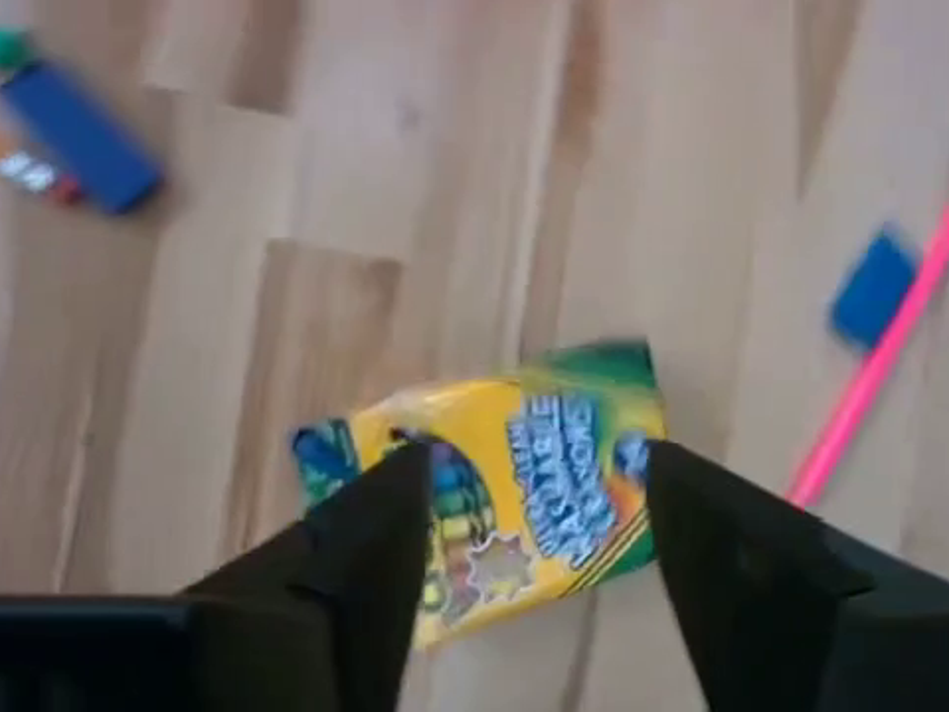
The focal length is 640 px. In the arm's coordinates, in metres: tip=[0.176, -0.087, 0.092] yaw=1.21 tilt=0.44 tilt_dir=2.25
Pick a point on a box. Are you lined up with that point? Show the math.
Box: pixel (509, 485)
Where the gripper would land: (459, 433)
Error right in the picture ≈ 0.015 m
Error up in the picture ≈ -0.017 m
Picture right, in the arm's axes = (cos(yaw), sin(yaw)) = (cos(1.21), sin(1.21)) = (0.353, 0.936)
Picture up, in the arm's axes = (-sin(yaw), cos(yaw)) = (-0.936, 0.353)
Move = error right × picture right + error up × picture up = 0.015 × (0.353, 0.936) + (-0.017) × (-0.936, 0.353) = (0.021, 0.008) m
Goal = tip + move = (0.176, -0.087) + (0.021, 0.008) = (0.197, -0.079) m
Length of the move = √(0.021² + 0.008²) = 0.022 m
Lined up (within 0.02 m)? 0.022 ≥ 0.02, so no
